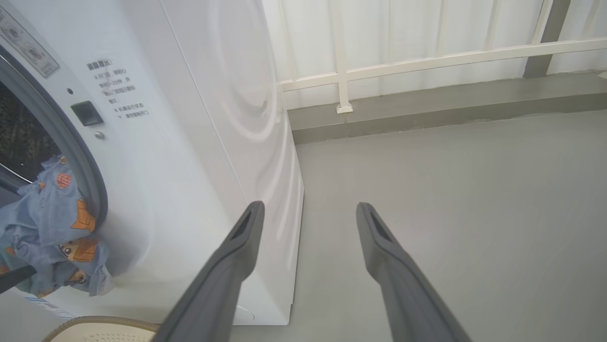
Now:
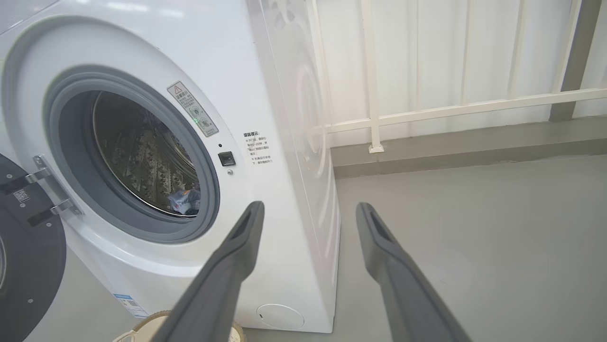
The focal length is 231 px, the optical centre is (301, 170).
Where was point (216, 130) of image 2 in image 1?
[55, 65]
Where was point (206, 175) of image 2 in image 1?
[69, 143]
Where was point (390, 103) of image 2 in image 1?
[360, 55]
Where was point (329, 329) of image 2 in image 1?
[284, 321]
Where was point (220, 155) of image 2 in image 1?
[75, 107]
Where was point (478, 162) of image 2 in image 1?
[451, 121]
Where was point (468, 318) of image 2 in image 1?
[440, 295]
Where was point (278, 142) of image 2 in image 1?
[148, 77]
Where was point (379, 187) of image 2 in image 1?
[347, 151]
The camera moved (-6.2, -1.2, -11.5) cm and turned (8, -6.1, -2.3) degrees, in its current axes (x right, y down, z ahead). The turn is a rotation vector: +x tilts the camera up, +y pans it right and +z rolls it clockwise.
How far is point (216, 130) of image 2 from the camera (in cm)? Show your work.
In image 1: (55, 65)
Lens distortion: too large to triangulate
Depth ~ 32.9 cm
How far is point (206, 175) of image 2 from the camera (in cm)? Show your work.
In image 1: (69, 143)
Lens distortion: too large to triangulate
Depth ~ 36.8 cm
